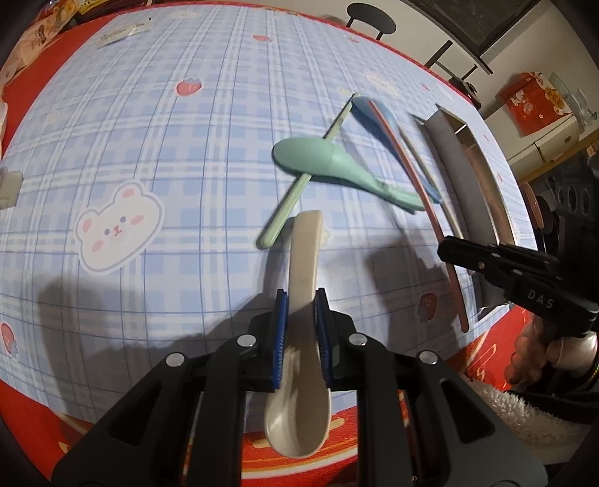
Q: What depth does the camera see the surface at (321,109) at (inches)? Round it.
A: 8 in
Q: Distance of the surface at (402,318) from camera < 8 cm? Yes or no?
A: no
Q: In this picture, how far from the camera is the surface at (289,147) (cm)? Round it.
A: 16 cm
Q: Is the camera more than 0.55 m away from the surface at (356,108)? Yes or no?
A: no
